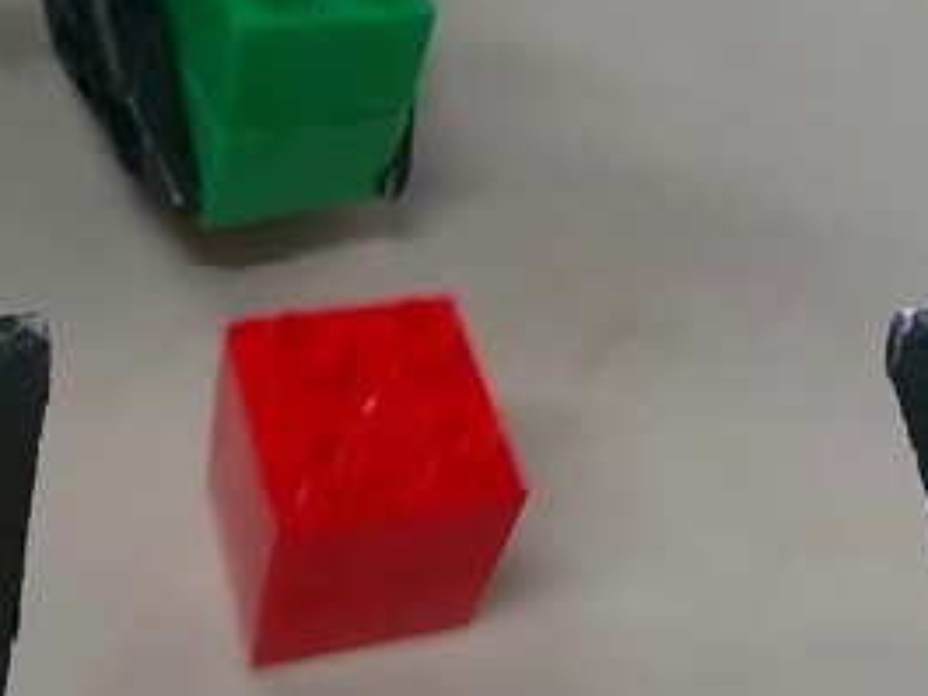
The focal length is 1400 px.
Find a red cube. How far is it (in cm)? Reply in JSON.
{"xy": [369, 491], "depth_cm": 15.7}
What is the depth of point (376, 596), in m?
0.169
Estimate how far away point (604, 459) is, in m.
0.204
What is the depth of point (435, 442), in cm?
16.2
